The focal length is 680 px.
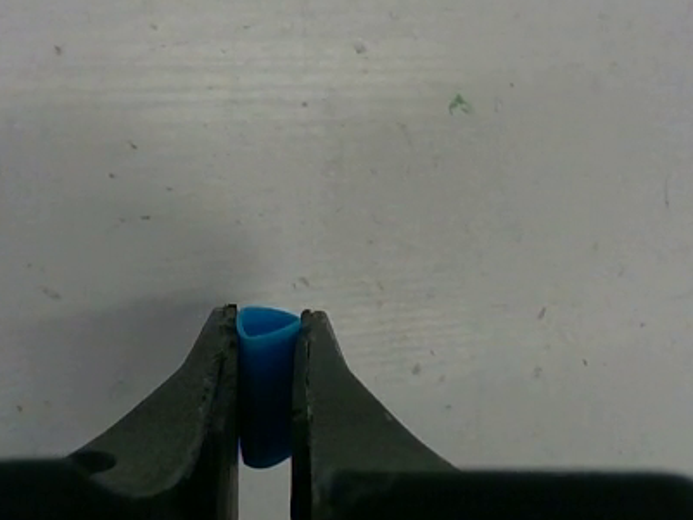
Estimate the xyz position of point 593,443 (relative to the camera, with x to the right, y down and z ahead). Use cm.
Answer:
(8.0, 5.9, 22.5)

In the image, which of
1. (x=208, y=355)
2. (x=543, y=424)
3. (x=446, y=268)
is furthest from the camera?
(x=543, y=424)

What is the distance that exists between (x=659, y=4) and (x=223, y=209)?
14.8cm

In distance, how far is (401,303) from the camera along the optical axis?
0.634 feet

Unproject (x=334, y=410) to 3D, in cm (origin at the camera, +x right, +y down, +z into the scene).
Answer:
(-0.2, 2.0, 9.2)

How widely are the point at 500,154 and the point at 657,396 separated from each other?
0.103 metres

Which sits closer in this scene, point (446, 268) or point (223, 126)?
point (223, 126)

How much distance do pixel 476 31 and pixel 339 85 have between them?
4.4cm

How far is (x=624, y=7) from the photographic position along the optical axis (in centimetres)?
20.1

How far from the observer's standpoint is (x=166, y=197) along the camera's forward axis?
16.6 centimetres

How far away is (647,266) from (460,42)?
9.7 cm

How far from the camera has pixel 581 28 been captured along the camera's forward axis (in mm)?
197

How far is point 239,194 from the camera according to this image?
0.172 metres

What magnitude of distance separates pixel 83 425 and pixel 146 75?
8.9 cm

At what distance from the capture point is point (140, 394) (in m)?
0.173

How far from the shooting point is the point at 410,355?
19.7 centimetres

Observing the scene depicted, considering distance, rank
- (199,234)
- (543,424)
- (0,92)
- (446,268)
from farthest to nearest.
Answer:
(543,424) → (446,268) → (199,234) → (0,92)

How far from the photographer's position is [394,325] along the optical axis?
0.635 feet

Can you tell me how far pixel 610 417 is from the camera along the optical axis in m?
0.226

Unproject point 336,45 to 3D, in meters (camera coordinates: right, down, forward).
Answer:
(-0.003, -0.056, 0.174)

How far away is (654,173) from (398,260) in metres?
0.091

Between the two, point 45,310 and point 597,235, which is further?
point 597,235

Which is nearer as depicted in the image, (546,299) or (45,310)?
(45,310)
